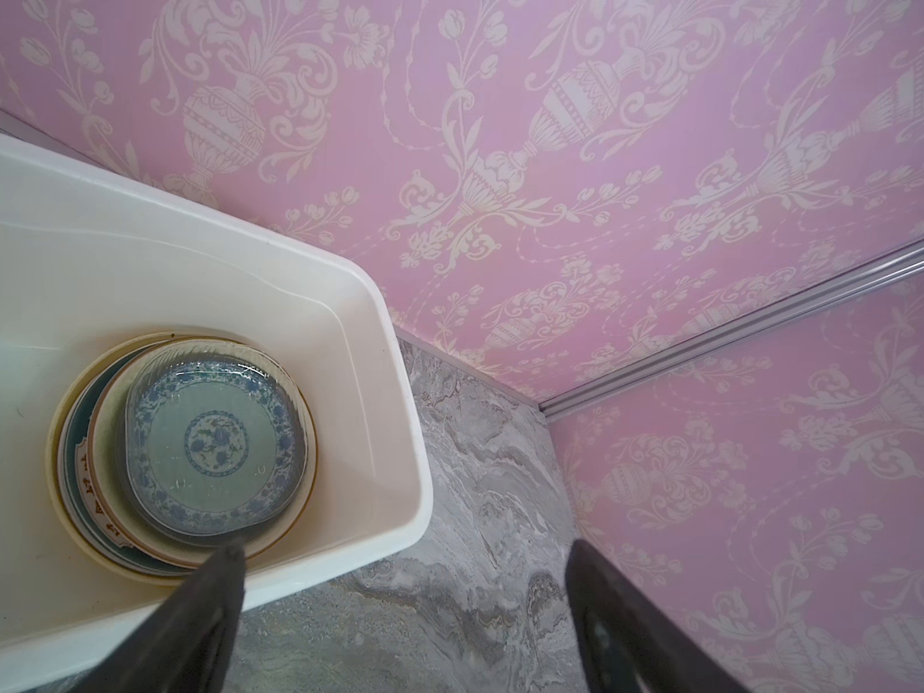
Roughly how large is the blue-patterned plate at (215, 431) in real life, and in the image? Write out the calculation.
Real size: about 14.6 cm
Edges: (126, 441), (309, 441)
Size in pixels = 309 - 126 = 183 px
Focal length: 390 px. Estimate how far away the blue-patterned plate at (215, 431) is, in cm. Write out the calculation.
Depth = focal length * real size / size in pixels = 390 * 14.6 / 183 = 31.1 cm
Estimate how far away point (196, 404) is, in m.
0.33
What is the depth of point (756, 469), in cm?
68.8
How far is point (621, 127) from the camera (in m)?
0.46
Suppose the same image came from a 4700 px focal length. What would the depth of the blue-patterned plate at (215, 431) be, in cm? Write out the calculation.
Depth = focal length * real size / size in pixels = 4700 * 14.6 / 183 = 375.0 cm
